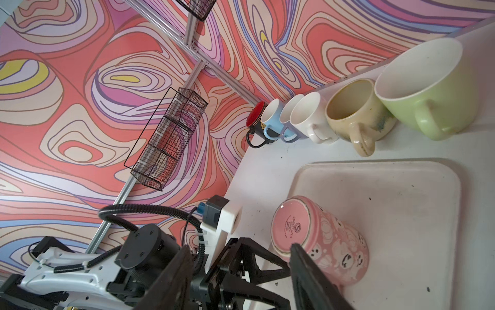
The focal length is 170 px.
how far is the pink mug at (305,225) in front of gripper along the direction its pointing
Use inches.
3.6 in.
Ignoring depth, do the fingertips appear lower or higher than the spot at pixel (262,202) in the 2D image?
Lower.
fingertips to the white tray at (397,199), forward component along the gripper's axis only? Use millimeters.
132 mm.
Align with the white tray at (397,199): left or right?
Right.
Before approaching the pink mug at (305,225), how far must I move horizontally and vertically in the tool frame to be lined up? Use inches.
Right 3.4 in; down 3.2 in.
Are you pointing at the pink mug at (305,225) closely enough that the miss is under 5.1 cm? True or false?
False.
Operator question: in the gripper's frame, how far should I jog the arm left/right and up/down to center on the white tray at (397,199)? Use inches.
Right 9.3 in; down 3.1 in.
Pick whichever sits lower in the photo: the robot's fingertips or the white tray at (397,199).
The robot's fingertips.
